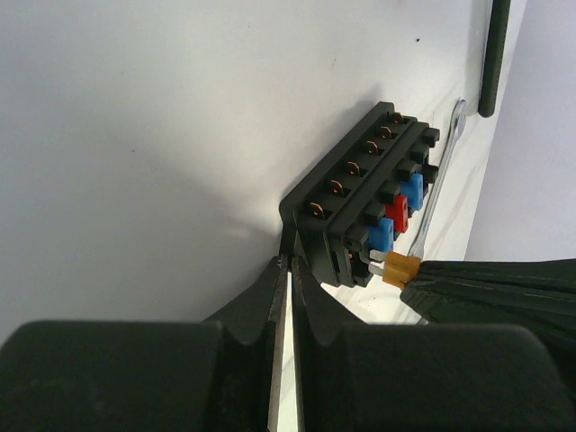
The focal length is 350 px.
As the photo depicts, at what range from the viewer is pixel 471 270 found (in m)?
0.119

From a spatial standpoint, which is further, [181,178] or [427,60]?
[427,60]

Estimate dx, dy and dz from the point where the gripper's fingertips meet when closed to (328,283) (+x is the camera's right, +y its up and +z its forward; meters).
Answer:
(0.024, -0.011, 0.006)

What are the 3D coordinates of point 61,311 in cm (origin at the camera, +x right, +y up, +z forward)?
(-5.5, -2.3, 8.5)

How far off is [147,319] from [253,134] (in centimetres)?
6.9

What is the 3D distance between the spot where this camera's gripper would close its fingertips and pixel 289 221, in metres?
0.019

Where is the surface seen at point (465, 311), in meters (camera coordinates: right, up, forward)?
(0.057, -0.030, 0.113)

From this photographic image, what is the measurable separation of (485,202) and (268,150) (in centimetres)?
57.3

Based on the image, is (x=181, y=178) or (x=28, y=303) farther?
(x=181, y=178)

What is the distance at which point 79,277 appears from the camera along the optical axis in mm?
87

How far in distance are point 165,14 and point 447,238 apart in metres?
0.446

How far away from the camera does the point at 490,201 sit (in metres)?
0.588

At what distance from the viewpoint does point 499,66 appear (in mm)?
366

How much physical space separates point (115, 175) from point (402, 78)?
7.25 inches

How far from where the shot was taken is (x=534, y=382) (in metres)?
0.031

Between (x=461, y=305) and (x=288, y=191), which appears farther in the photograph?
(x=288, y=191)

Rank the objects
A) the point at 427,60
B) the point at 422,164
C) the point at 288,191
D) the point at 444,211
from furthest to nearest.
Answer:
the point at 444,211 → the point at 427,60 → the point at 422,164 → the point at 288,191

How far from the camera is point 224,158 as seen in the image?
115 millimetres

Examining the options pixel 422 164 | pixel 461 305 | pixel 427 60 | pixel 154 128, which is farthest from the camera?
pixel 427 60

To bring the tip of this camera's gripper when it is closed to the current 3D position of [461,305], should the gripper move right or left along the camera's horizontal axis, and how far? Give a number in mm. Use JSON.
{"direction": "right", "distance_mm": 62}

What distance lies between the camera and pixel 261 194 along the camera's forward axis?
0.442 ft

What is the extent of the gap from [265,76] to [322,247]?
0.067 m

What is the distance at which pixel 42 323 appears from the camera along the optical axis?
0.035 m

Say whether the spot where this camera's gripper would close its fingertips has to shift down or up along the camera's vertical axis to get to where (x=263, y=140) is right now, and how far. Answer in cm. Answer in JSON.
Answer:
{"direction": "up", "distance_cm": 4.6}

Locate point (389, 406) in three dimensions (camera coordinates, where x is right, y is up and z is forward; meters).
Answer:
(0.009, -0.017, 0.031)

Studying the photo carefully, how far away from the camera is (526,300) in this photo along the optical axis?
10.1cm

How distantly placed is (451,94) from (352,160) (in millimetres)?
202
